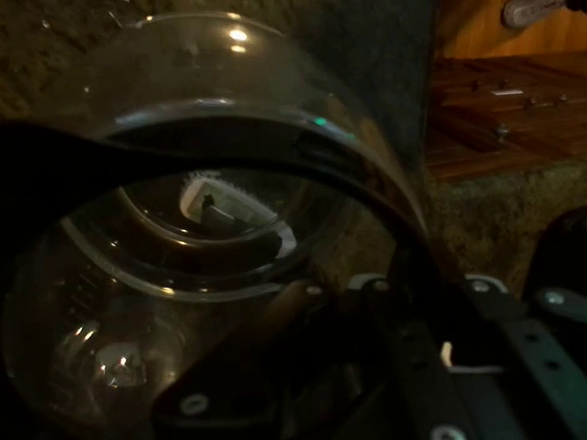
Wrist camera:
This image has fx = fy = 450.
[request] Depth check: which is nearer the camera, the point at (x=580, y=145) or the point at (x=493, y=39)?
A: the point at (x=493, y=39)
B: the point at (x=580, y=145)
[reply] B
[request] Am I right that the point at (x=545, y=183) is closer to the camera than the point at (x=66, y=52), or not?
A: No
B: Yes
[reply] A
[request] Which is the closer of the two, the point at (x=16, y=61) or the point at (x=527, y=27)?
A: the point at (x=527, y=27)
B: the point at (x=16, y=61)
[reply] B
